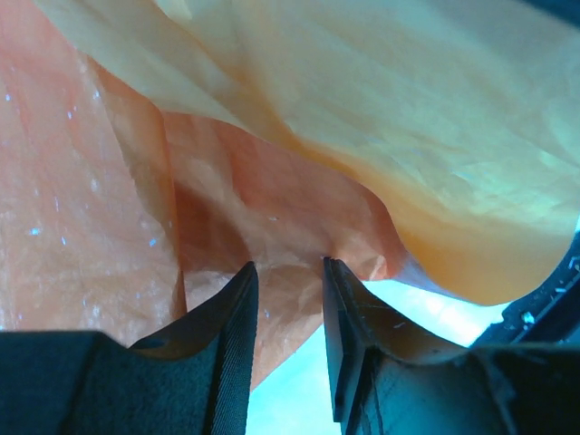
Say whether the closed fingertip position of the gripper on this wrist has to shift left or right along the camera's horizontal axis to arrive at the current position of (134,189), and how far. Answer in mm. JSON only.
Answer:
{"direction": "left", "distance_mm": 49}

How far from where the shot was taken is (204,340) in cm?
7.5

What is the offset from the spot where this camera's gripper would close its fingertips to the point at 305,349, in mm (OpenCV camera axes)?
(5, 39, 24)

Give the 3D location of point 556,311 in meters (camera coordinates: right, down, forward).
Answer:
(0.139, 0.049, 0.200)

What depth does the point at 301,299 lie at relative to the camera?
157 millimetres

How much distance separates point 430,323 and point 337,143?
0.338 ft

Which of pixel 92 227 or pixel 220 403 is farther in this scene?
pixel 92 227

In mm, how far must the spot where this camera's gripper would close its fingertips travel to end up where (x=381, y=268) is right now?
35

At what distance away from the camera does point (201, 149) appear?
0.13 metres

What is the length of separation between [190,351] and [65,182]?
0.264 feet

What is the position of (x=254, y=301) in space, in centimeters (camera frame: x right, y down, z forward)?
(-1.1, 2.6, 12.2)

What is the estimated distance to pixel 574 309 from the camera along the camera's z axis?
197 mm

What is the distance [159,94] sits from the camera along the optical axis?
0.12 metres

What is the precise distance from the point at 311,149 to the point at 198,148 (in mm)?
38

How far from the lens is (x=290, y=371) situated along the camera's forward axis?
0.18m

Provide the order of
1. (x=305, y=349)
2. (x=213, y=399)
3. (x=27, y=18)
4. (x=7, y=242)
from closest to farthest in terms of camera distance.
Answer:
(x=213, y=399), (x=27, y=18), (x=7, y=242), (x=305, y=349)

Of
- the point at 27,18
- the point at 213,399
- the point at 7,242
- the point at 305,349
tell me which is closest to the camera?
the point at 213,399

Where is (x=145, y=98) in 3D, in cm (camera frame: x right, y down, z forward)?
(-4.3, -3.5, 11.6)

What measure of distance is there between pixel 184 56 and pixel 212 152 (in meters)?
0.03

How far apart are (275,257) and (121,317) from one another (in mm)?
58

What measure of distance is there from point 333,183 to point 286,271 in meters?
0.04

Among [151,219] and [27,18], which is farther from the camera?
[151,219]

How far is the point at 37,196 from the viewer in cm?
12.0

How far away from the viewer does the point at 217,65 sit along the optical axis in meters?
0.11

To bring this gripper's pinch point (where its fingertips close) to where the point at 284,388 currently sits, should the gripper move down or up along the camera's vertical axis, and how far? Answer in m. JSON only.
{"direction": "down", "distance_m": 0.059}

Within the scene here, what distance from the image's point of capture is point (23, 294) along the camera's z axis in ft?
0.43

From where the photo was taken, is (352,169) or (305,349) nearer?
(352,169)
